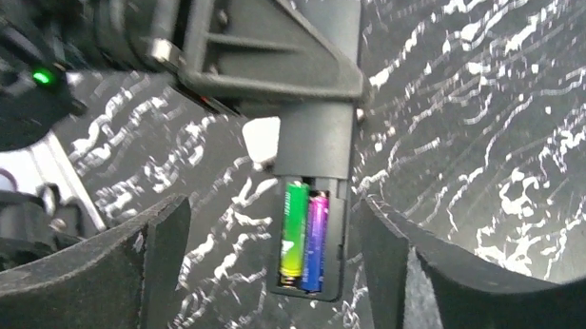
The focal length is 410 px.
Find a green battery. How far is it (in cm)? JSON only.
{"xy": [297, 193], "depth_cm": 19.2}
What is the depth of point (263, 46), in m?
0.201
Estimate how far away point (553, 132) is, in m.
0.378
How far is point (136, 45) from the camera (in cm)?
23.1
